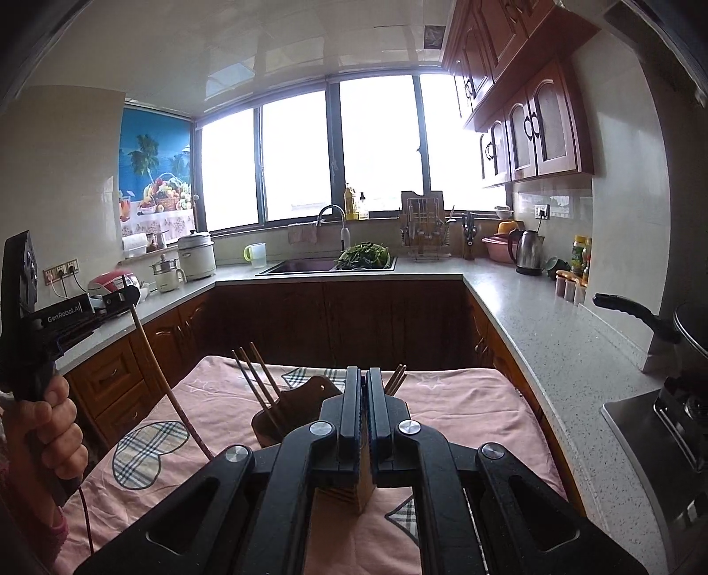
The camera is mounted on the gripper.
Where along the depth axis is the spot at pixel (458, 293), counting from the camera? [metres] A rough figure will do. 1.3 metres
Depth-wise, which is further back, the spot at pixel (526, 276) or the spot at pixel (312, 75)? The spot at pixel (312, 75)
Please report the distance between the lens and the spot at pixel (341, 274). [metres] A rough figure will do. 1.4 metres
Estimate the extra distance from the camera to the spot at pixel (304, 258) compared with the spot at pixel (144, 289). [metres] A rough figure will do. 0.7 metres
